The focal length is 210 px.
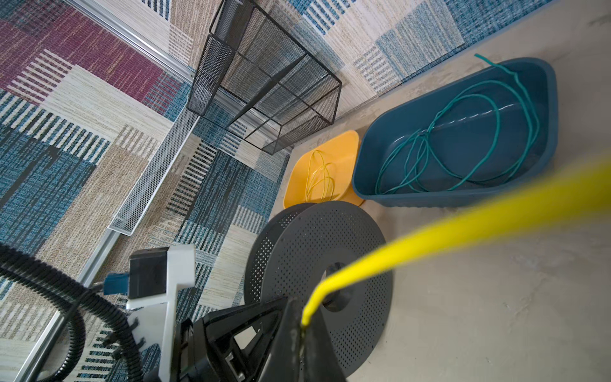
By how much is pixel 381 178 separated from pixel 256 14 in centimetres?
41.1

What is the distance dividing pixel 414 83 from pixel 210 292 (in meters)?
0.799

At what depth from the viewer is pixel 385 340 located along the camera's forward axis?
0.970 feet

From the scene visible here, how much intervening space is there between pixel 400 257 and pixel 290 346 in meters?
0.043

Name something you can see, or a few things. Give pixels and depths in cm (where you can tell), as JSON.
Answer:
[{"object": "spool", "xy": [317, 251], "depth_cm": 24.0}, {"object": "loose yellow cable", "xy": [462, 218]}]

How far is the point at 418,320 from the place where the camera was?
276mm

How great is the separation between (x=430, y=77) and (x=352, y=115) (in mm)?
215

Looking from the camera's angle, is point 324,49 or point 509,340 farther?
point 324,49

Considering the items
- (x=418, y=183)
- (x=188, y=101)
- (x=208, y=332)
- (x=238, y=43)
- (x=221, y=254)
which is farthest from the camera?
(x=221, y=254)

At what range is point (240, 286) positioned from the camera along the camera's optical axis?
762 millimetres

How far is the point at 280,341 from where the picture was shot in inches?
2.70

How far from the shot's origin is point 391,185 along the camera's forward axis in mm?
391

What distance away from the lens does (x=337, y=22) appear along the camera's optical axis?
0.463 m

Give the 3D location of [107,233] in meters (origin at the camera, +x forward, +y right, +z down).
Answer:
(0.562, -0.510, 0.110)

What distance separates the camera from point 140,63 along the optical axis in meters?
0.672

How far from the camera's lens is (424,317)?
0.271m

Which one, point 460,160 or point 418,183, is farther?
point 418,183

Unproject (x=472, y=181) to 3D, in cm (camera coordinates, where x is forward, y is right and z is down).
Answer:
(28.8, 22.8, -0.9)
